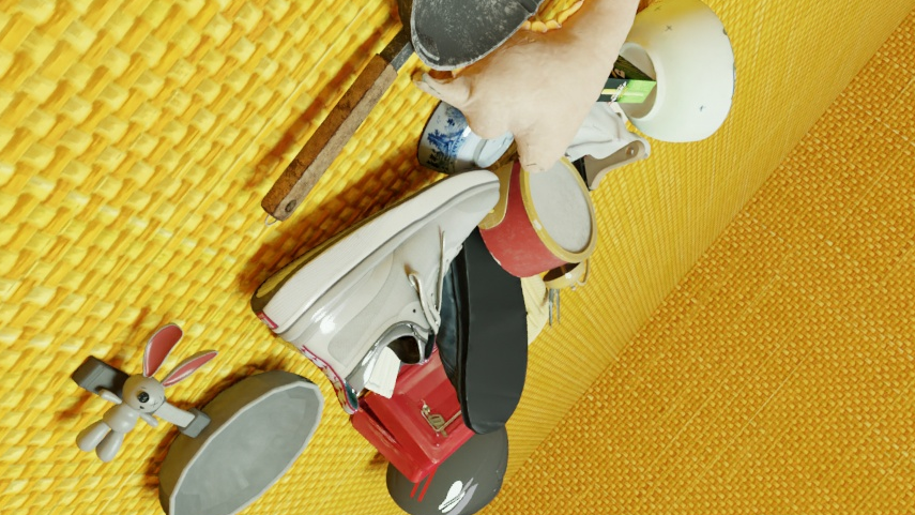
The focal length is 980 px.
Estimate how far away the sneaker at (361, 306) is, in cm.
82.8
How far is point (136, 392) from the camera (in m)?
0.671
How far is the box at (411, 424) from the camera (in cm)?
123.6
